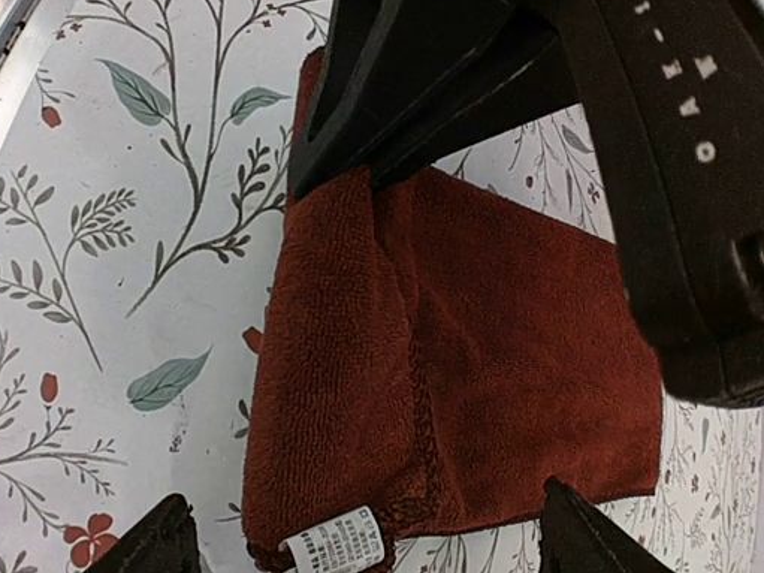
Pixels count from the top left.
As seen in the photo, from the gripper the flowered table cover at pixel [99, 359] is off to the left.
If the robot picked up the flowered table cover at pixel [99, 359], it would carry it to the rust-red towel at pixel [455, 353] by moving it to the right in the frame.
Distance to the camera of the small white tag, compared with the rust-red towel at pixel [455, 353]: closer.
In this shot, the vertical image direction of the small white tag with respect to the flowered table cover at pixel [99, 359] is down.
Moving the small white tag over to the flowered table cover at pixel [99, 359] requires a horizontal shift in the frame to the left.
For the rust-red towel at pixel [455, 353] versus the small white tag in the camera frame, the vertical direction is up.
